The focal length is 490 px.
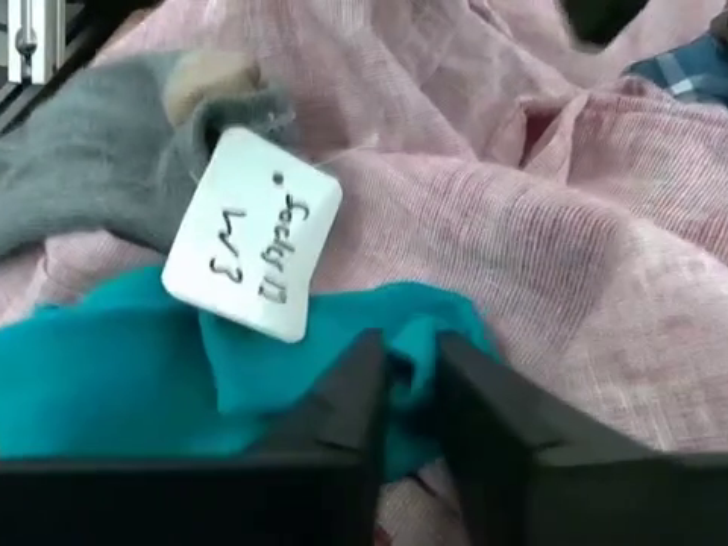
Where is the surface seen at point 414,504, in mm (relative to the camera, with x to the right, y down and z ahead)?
(9, 43, 91)

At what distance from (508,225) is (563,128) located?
6.7cm

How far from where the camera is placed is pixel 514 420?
0.214 ft

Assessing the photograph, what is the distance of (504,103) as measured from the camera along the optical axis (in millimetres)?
166

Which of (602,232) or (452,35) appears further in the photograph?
(452,35)

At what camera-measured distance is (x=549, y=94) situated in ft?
0.548

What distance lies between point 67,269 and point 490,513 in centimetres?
11.6

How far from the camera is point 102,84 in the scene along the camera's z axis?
0.156 meters

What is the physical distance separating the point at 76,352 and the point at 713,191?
0.521 ft

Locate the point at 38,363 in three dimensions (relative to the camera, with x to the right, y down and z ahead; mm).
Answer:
(-68, 19, 102)

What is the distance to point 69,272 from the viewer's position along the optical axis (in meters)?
0.127

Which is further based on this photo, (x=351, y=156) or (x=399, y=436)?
(x=351, y=156)

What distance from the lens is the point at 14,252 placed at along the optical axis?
5.35 inches

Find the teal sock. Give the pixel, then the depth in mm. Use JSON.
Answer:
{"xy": [401, 337], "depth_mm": 103}

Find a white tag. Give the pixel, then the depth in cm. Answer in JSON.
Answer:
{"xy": [249, 229], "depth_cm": 11.3}

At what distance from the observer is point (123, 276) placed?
0.390ft

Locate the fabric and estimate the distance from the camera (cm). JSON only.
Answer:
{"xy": [410, 385], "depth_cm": 9.5}

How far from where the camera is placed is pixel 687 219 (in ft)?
0.413

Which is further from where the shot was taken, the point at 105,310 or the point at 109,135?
the point at 109,135

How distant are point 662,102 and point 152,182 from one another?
0.506 feet
